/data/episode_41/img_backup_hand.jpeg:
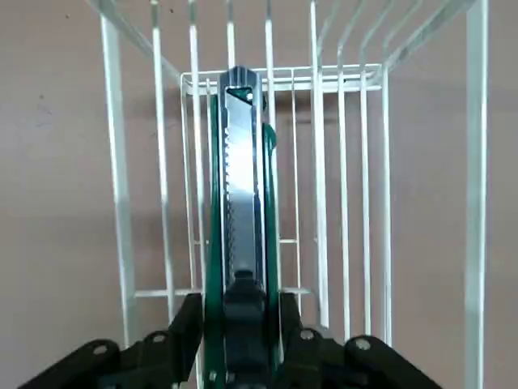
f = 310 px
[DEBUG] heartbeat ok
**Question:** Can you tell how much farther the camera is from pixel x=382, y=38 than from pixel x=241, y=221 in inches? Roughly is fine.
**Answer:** 5 inches

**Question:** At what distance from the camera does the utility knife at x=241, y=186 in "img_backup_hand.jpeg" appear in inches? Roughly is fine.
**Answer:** 6 inches

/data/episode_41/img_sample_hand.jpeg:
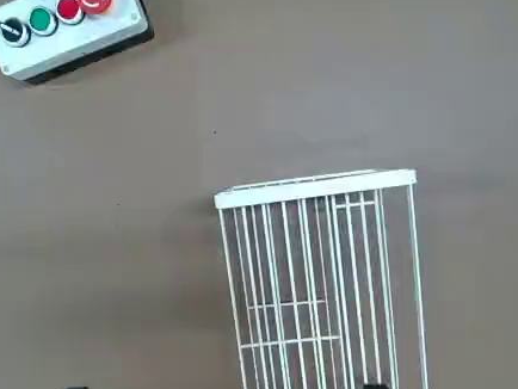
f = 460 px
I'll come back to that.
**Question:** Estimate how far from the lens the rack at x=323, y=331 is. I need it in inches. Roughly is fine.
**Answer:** 23 inches

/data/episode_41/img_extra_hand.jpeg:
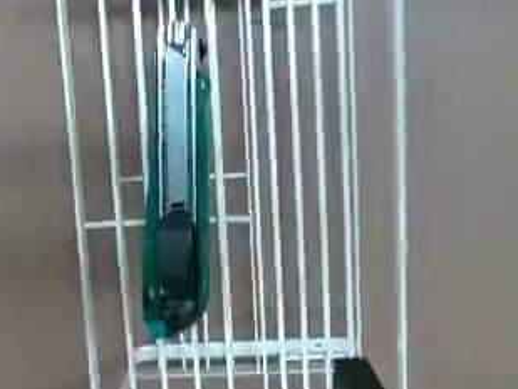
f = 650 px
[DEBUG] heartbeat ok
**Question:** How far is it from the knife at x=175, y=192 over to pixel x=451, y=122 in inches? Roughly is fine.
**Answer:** 10 inches

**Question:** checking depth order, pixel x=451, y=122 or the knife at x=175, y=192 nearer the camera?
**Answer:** the knife at x=175, y=192

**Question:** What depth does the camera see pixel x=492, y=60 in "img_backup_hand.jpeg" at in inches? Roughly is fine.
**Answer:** 11 inches

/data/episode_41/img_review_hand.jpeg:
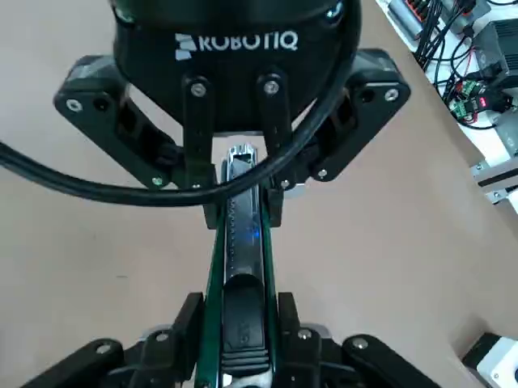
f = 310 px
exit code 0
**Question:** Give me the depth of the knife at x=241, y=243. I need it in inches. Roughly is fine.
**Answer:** 6 inches

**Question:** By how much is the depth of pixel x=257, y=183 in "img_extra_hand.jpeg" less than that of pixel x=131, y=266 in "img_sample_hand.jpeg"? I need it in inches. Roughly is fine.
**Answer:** 3 inches

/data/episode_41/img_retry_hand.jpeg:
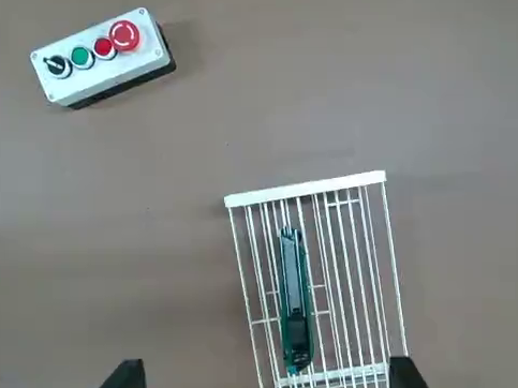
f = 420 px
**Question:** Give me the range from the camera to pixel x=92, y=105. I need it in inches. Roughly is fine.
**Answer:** 26 inches

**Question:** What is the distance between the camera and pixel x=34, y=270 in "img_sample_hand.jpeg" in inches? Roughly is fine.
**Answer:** 24 inches

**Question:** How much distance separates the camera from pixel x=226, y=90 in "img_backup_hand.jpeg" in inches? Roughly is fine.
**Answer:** 6 inches

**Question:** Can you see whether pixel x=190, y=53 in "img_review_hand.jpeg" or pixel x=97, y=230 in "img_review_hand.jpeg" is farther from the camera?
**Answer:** pixel x=97, y=230 in "img_review_hand.jpeg"

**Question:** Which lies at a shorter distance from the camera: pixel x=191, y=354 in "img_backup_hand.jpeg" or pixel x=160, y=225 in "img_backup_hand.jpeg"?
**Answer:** pixel x=191, y=354 in "img_backup_hand.jpeg"

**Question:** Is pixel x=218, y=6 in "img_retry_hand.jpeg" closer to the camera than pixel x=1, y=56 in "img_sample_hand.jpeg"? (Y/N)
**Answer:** N

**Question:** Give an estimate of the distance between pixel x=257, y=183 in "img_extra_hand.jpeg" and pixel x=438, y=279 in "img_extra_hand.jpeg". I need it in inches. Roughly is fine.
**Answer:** 6 inches

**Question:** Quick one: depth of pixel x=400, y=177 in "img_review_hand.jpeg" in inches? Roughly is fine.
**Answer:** 23 inches

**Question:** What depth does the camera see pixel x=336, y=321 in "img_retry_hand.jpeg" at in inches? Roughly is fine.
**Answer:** 24 inches

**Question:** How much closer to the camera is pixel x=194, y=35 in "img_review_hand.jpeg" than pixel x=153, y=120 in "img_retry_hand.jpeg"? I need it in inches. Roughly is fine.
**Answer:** 22 inches

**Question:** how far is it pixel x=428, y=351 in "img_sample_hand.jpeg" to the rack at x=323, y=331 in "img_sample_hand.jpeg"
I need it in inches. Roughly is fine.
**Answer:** 5 inches

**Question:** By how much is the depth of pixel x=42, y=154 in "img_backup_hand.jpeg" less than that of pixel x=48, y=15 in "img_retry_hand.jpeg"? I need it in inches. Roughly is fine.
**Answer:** 13 inches

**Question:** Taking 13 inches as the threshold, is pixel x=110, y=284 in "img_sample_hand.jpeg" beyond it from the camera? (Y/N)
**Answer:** Y

